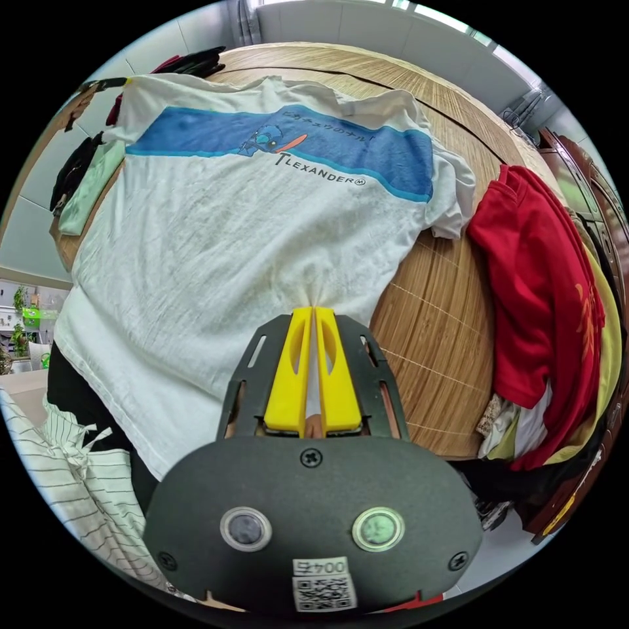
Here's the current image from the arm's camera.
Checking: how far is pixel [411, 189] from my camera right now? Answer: roughly 184mm
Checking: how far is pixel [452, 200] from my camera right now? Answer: roughly 173mm
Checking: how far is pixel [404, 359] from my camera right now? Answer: roughly 199mm
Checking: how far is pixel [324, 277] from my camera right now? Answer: roughly 190mm
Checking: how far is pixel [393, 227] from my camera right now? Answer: roughly 192mm
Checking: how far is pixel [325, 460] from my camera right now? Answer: roughly 44mm
